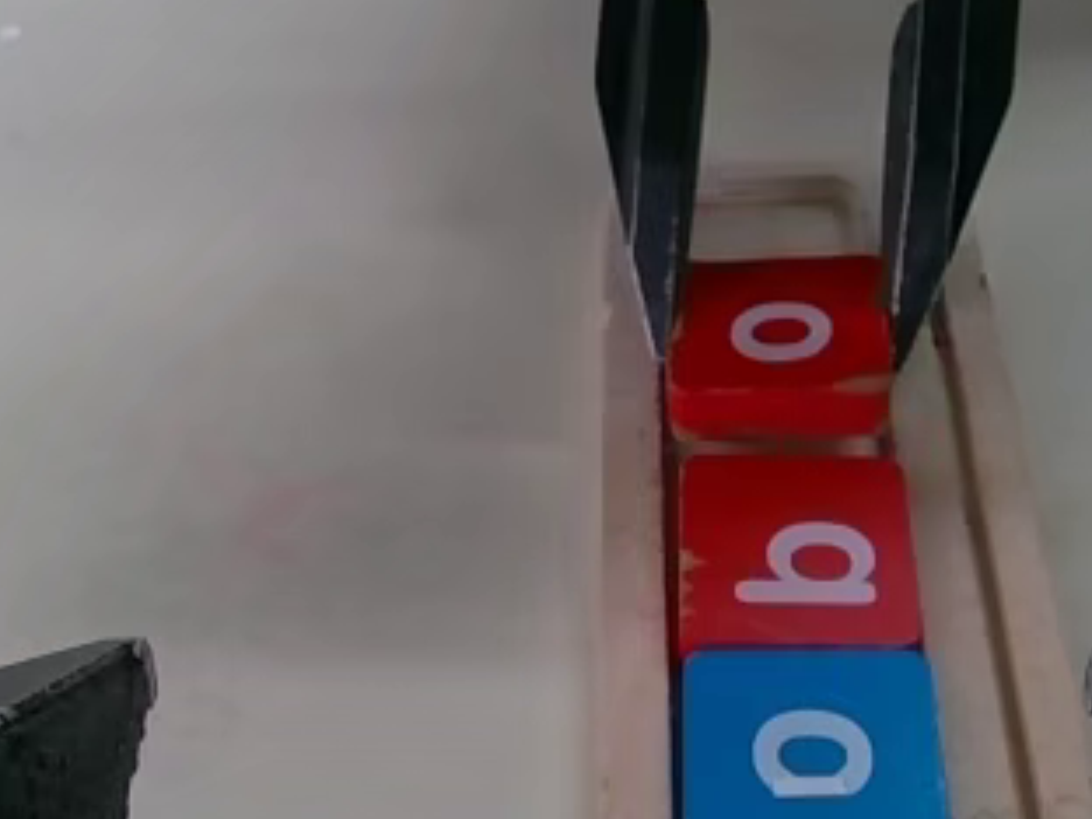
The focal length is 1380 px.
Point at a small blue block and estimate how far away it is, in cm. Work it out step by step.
Location: (813, 747)
Endpoints: (684, 766), (939, 766)
Size in the image = 939 − 684 = 255 px
Physical size ≈ 3.0 cm
Depth = focal length × physical size / size in the image = 1380 × 3.0 / 255 = 16.2 cm
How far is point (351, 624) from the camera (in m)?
0.197
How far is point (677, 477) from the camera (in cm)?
19.7
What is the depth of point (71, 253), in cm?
24.7
